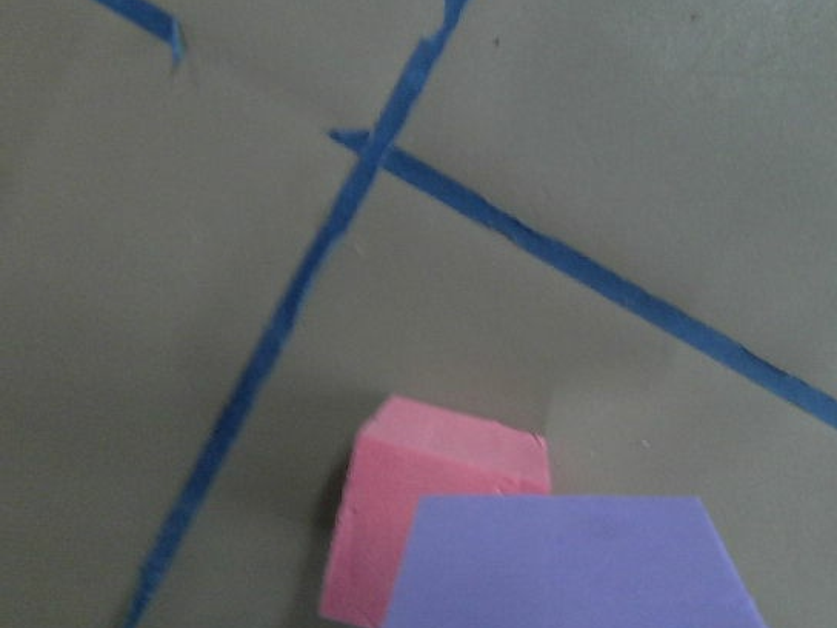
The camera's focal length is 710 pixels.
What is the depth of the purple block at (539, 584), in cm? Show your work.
Physical span ≈ 7.6 cm
Edges: (396, 584), (742, 584)
Span in pixels = 742 - 396 = 346 px
Depth = focal length * physical span / span in pixels = 710 * 7.6 / 346 = 15.6 cm
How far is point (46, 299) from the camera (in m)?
0.279
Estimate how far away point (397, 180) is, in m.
0.271
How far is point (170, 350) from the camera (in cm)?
27.9
